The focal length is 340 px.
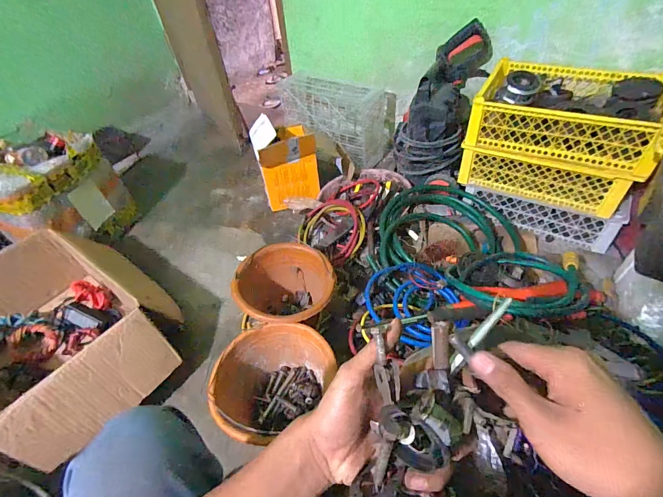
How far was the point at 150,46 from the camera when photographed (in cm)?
170.3

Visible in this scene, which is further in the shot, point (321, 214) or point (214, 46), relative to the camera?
point (214, 46)

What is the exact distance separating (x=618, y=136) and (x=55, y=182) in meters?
1.470

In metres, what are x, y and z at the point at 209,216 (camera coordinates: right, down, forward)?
(-0.467, -0.124, 1.320)

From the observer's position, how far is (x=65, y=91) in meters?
1.540

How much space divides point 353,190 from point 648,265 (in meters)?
0.847

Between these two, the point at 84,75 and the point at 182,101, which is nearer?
the point at 84,75

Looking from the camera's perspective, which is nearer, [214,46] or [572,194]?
[572,194]

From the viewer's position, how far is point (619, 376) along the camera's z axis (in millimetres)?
734

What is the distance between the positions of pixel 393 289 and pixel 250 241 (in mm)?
562

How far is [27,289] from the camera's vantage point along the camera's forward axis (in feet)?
3.179

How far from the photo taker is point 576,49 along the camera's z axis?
36.74 inches

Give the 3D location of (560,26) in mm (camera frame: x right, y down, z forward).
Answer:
(617, -599, 928)

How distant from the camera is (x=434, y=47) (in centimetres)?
113.6

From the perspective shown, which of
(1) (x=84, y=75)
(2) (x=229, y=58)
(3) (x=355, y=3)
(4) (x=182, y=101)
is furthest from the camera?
(2) (x=229, y=58)

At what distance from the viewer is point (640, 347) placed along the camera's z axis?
773 mm

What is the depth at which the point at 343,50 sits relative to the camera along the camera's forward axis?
4.096 feet

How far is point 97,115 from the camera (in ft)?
5.334

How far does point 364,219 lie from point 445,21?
0.678m

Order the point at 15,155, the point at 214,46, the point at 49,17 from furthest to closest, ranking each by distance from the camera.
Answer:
1. the point at 49,17
2. the point at 214,46
3. the point at 15,155

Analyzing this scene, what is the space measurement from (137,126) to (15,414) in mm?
1473

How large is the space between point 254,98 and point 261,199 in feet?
4.074

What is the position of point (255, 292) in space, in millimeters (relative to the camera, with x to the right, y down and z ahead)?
(-211, 122, 950)
